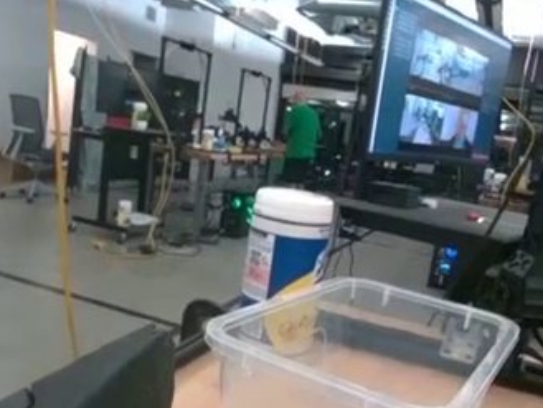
The distance from the camera to the spot at <396, 103> is 1.31 meters.
The camera's distance to the spot at <467, 71> comes out to 1.50 meters.
The camera depth at the spot at <334, 37> is 5.76 meters.
The camera depth at the spot at <415, 327> is 0.53 meters.
Measured from the camera, the spot at <202, 344> is 0.68 meters away.
The distance of the spot at <467, 71> from the spot at <334, 37> is about 4.48 meters.
